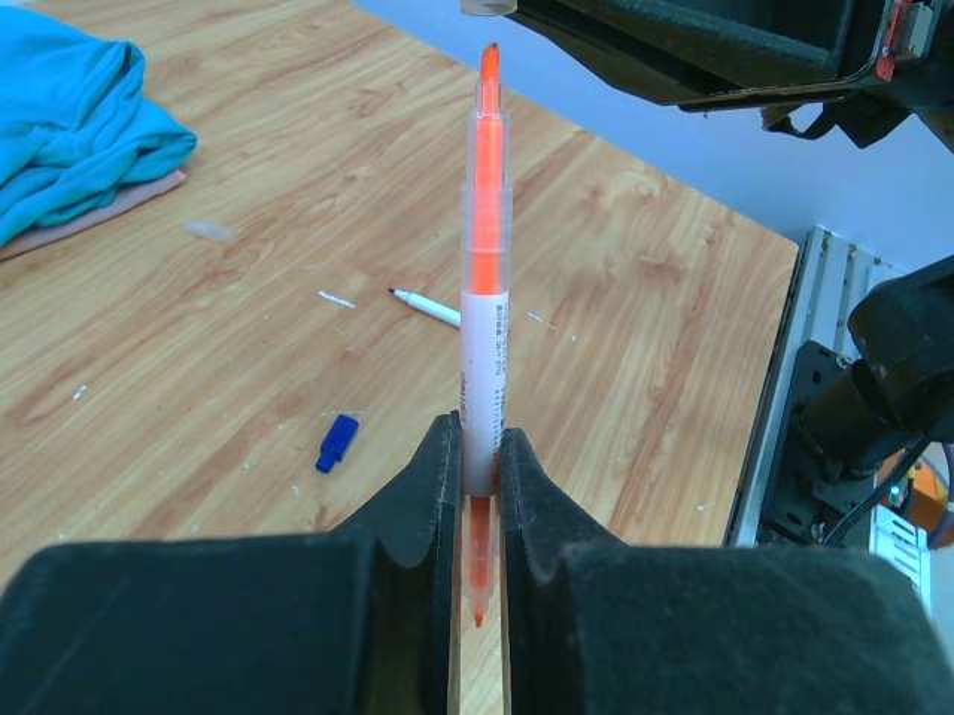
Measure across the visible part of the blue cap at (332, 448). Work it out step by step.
Real size ≈ 3.4 cm
Opposite edges: (320, 471), (350, 417)
Apparent size = √((350 - 320)² + (471 - 417)²) = 62 px
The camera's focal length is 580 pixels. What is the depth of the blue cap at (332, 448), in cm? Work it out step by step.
Depth = focal length · real size / apparent size = 580 · 3.4 / 62 = 31.8 cm
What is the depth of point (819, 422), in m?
0.40
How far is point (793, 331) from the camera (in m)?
0.51
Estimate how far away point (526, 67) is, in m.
0.66
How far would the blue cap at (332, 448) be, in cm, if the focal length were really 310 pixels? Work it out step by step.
Depth = focal length · real size / apparent size = 310 · 3.4 / 62 = 17.0 cm
